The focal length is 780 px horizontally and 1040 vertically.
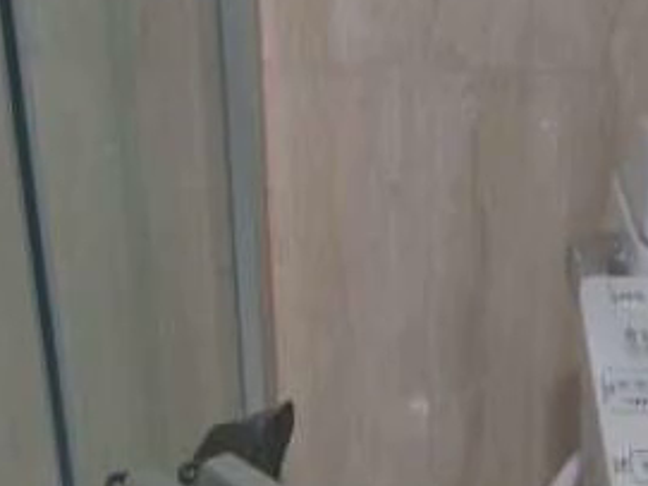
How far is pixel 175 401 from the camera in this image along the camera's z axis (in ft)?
2.334

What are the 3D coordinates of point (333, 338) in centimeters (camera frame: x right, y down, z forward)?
(1.2, 7.2, 80.8)

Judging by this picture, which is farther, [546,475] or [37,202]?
[546,475]

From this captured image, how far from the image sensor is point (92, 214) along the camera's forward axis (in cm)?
49.0

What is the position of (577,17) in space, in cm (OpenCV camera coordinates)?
(24.3, -16.3, 71.2)

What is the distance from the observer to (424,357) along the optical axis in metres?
0.799

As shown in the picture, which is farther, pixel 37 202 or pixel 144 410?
pixel 144 410

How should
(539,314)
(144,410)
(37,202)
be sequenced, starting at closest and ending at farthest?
(37,202)
(144,410)
(539,314)

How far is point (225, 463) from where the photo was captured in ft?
0.476

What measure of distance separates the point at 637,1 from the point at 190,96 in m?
0.420

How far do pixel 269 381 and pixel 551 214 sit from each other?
302 millimetres

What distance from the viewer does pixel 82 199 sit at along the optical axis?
477 millimetres

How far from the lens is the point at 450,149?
0.753m

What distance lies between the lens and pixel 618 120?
728mm

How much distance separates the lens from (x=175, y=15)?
0.659m

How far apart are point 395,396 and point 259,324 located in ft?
0.536

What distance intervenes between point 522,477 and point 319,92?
14.55 inches

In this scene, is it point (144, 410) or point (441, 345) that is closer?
point (144, 410)

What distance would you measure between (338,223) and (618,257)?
28.1 centimetres

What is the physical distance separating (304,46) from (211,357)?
9.26 inches

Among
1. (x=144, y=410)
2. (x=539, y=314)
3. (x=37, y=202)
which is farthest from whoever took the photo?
(x=539, y=314)

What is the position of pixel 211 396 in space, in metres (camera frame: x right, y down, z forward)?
(-0.101, 0.105, 0.751)

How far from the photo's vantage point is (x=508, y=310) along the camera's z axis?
0.777m
